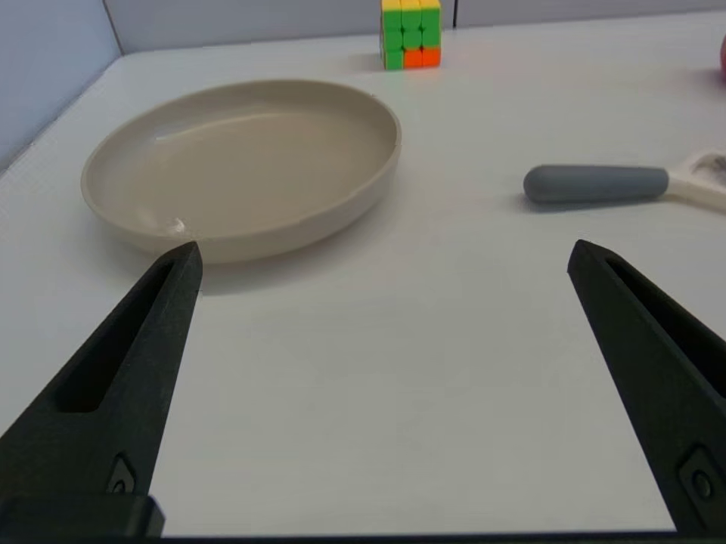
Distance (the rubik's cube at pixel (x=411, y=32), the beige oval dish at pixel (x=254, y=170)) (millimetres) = 232
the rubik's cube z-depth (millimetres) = 468
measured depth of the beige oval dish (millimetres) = 356
